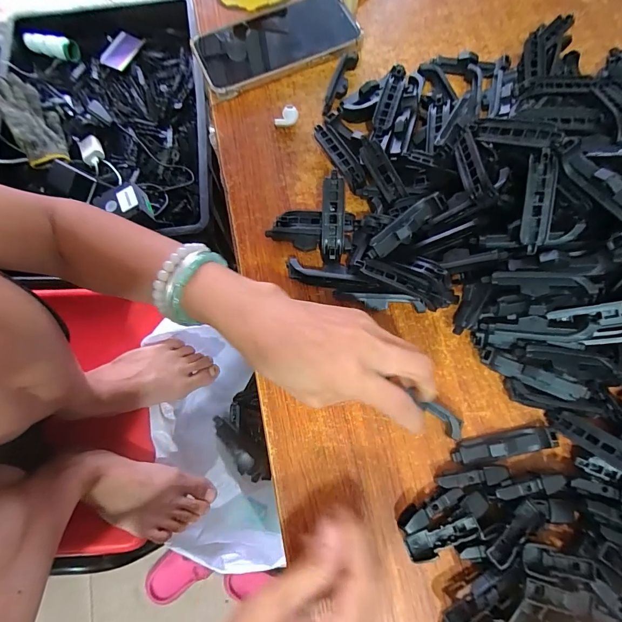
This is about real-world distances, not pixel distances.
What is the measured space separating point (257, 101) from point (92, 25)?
76.7 cm

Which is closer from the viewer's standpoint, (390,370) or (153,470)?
(390,370)

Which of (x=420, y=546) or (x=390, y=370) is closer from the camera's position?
(x=390, y=370)

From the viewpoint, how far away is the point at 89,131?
0.760 meters

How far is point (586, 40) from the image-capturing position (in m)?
0.392

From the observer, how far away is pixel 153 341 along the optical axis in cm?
50.2

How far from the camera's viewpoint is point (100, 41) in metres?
0.855

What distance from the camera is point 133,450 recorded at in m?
0.465

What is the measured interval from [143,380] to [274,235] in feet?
0.903

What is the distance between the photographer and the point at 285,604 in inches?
7.38

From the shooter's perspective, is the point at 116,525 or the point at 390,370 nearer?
the point at 390,370

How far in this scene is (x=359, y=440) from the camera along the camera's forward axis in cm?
27.9

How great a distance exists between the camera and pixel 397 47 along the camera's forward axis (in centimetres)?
39.2

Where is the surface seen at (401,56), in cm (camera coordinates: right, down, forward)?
(9.7, -27.2, 38.6)

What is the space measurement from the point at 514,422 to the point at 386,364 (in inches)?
5.59

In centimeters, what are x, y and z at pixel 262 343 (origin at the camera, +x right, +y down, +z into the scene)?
(-3.0, 2.0, 22.1)

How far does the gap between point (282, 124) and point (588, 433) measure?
1.216ft

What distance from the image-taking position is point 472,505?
0.258 m

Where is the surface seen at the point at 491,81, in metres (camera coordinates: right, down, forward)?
(0.186, -0.236, 0.373)

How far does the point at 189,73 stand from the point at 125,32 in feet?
0.605

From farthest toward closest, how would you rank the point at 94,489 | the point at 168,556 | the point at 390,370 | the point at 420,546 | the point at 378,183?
the point at 168,556 → the point at 94,489 → the point at 378,183 → the point at 420,546 → the point at 390,370

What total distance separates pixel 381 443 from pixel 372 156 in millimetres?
237

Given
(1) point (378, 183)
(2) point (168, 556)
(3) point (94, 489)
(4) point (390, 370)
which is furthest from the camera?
(2) point (168, 556)
